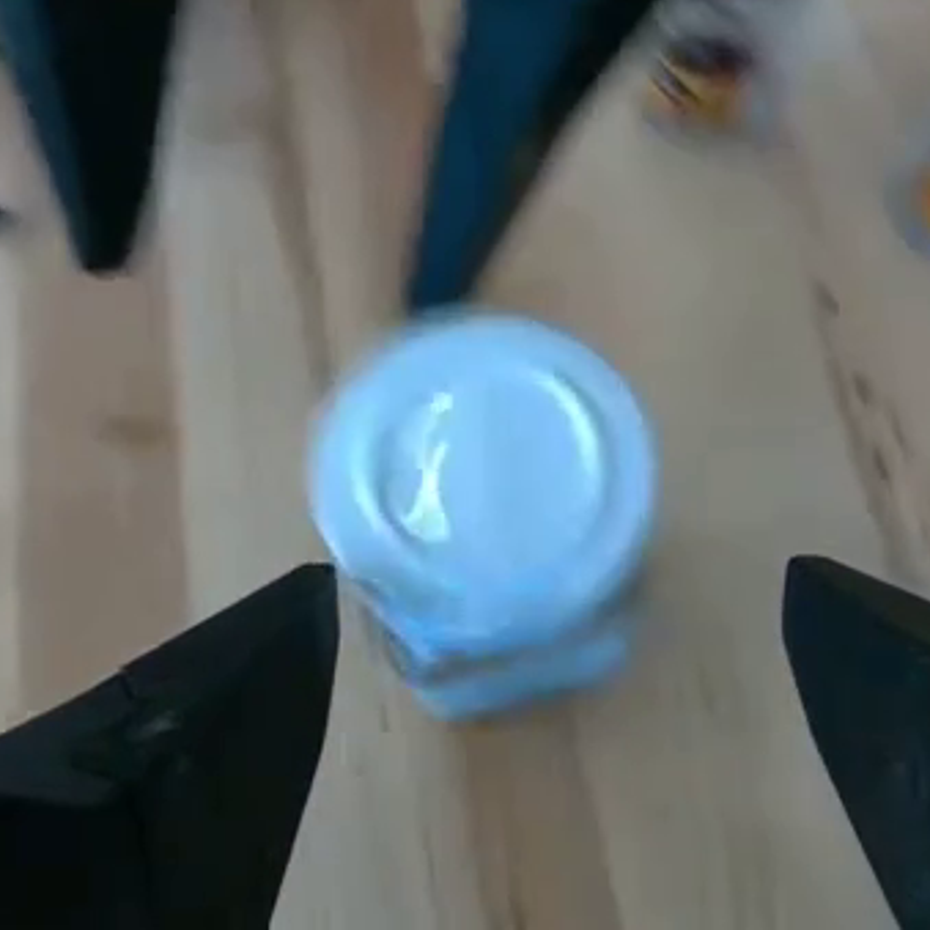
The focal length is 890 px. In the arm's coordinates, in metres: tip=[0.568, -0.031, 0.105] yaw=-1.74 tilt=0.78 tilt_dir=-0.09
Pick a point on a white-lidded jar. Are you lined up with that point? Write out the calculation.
White-lidded jar: at (481, 451)
Spot straight below the gripper: (554, 598)
Offset right in the image ≈ -0.009 m
Offset up in the image ≈ 0.019 m
Image right, in the arm's axes = (cos(yaw), sin(yaw)) = (cos(-1.74), sin(-1.74)) = (-0.168, -0.986)
Image up, in the arm's axes = (-sin(yaw), cos(yaw)) = (0.986, -0.168)
Move = offset right × image right + offset up × image up = -0.009 × (-0.168, -0.986) + 0.019 × (0.986, -0.168) = (0.020, 0.006) m
Goal = tip + move = (0.568, -0.031) + (0.020, 0.006) = (0.588, -0.025) m
Length of the move = √(0.020² + 0.006²) = 0.021 m
Lined up (within 0.02 m)? 0.021 ≥ 0.02, so no
